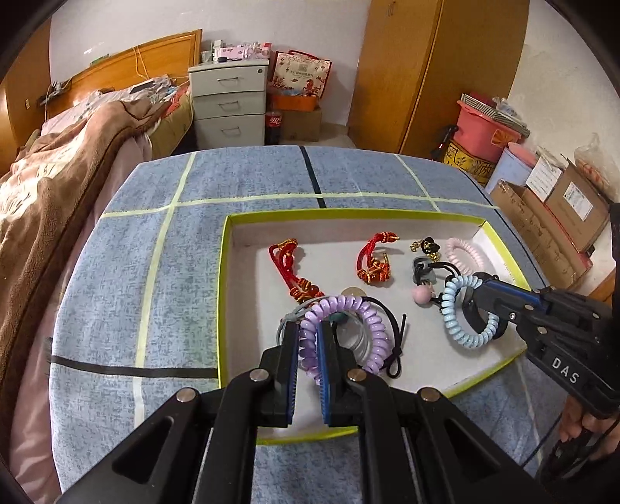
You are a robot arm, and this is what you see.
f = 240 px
Prompt: Find out if the green tray at pixel (223, 295) is farther than 300 millimeters from the camera
Answer yes or no.
Response: No

Prompt: quick check: the surface at (322, 359) or the surface at (254, 155) closer to cam? Answer in a sentence.
Response: Of the surface at (254, 155) and the surface at (322, 359), the one nearer the lens is the surface at (322, 359).

Prompt: What depth would a depth sensor at the camera report for the surface at (224, 127)? Answer in a sentence.
Response: The picture puts the surface at (224, 127) at a depth of 1047 millimeters.

